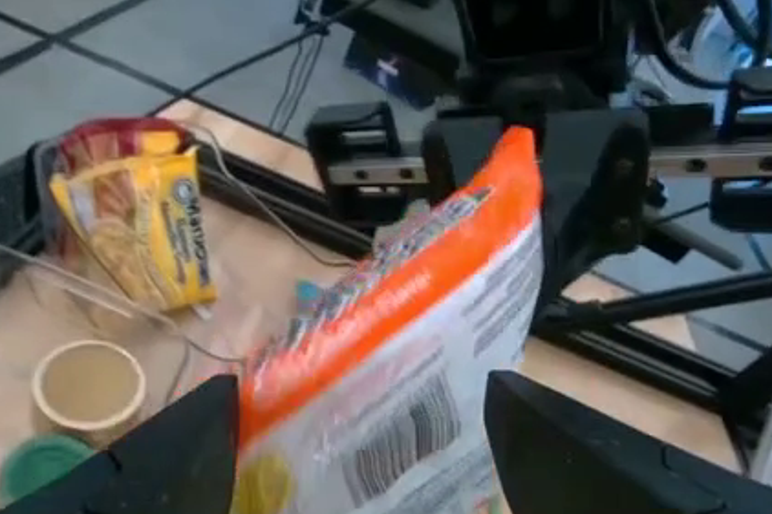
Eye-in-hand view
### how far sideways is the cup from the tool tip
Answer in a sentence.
It comes to 127 millimetres to the left.

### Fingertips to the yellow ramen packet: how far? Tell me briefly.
Around 384 millimetres to the yellow ramen packet.

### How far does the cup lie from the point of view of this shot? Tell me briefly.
Somewhere near 319 millimetres.

